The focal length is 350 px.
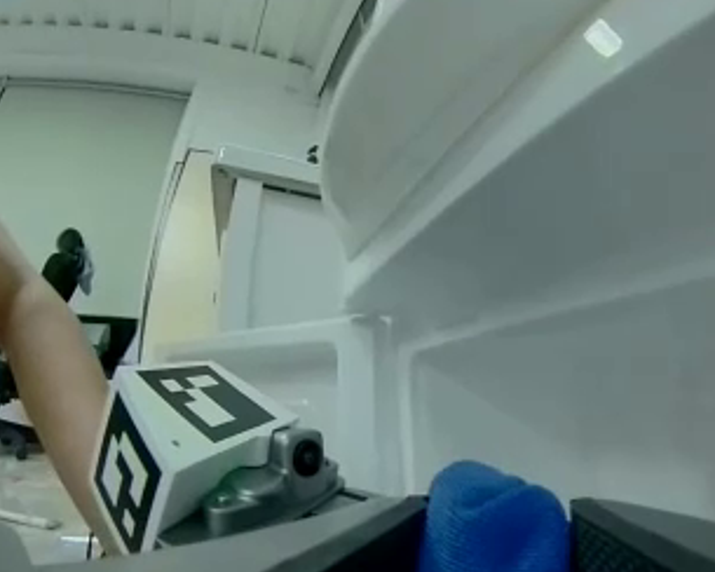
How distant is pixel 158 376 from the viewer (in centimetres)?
16.1

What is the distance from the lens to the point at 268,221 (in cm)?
76.7

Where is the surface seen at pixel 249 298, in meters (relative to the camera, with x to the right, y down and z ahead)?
(-0.207, 0.022, 0.707)

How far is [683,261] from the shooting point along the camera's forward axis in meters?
0.066

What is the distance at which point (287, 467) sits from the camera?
15.7 cm

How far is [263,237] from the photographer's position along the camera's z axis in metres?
0.755

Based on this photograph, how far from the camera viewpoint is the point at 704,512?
12.9 cm

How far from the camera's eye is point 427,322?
208 millimetres

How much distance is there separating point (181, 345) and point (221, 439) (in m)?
0.276

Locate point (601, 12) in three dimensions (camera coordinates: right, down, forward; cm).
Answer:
(4.4, -5.9, 5.3)

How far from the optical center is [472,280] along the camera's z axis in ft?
0.471

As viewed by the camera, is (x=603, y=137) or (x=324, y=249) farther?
(x=324, y=249)

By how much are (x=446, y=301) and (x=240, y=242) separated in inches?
24.70

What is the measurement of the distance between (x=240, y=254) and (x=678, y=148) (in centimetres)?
73.4

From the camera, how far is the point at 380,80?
0.107 metres

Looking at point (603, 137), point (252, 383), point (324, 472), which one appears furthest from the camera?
point (252, 383)

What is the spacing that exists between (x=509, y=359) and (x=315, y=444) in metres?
0.153

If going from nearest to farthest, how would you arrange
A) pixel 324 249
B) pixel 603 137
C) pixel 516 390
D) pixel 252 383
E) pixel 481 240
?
pixel 603 137
pixel 481 240
pixel 516 390
pixel 252 383
pixel 324 249

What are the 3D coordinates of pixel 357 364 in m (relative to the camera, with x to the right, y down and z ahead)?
(-0.001, 0.055, 0.254)

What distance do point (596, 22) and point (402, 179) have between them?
8.8cm

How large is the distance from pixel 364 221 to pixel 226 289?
57.9cm

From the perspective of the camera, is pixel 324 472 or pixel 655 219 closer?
pixel 655 219
